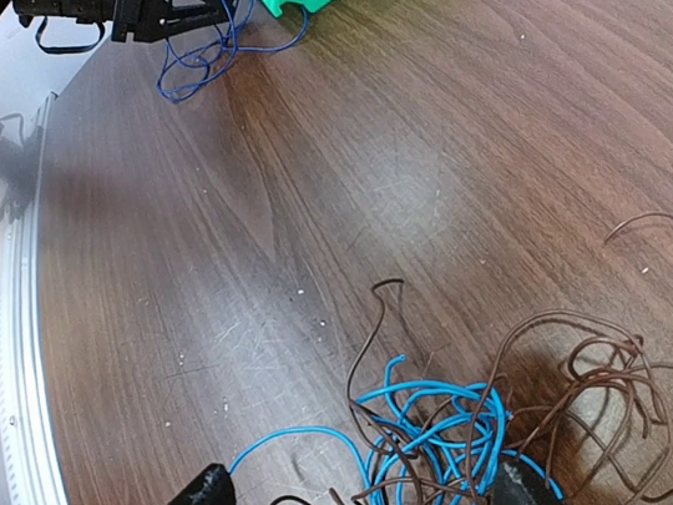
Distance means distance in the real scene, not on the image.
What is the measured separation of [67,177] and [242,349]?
37.1 centimetres

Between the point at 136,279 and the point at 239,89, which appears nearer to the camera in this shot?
the point at 136,279

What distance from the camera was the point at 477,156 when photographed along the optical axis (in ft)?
0.639

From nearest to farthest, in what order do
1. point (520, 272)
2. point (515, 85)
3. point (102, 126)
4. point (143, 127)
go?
point (520, 272) < point (515, 85) < point (143, 127) < point (102, 126)

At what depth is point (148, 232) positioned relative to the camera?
29.9 centimetres

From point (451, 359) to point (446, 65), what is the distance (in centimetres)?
16.4

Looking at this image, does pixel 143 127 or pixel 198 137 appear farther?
pixel 143 127

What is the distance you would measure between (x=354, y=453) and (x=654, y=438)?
0.394 ft

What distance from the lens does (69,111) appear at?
0.529 m

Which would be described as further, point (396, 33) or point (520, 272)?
point (396, 33)

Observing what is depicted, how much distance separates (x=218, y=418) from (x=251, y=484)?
0.041 m

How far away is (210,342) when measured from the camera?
23.3 centimetres

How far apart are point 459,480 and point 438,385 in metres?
0.050

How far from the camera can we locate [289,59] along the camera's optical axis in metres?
0.293

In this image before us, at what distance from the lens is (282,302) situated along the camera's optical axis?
0.715ft

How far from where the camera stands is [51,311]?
13.63 inches

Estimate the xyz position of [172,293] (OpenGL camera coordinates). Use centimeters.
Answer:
(-10.7, -2.6, -26.2)

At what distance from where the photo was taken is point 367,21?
0.271 m

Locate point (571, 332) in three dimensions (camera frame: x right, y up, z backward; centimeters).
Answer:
(9.3, -3.1, -14.8)

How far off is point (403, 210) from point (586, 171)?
0.090m

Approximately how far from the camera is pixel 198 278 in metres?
0.254

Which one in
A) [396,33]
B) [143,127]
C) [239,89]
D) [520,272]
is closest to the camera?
[520,272]

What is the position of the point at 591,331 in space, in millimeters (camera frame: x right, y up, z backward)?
(101, -31, -144)
